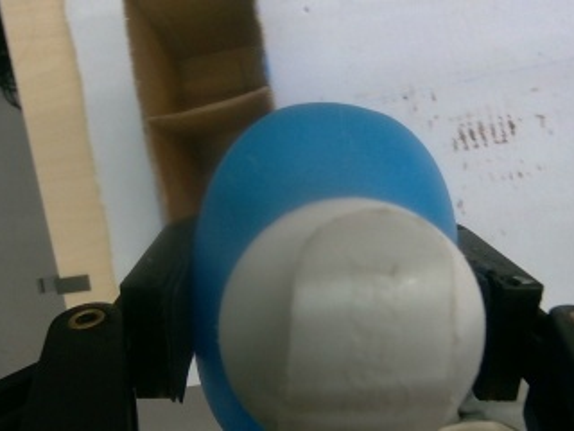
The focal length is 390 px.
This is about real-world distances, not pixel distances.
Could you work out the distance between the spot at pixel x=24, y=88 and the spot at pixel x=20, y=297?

93.5 cm

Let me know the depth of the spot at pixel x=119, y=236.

46.9 cm

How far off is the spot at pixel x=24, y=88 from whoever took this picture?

47.1 cm

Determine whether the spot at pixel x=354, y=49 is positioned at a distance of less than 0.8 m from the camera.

yep

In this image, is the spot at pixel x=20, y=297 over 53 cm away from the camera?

yep

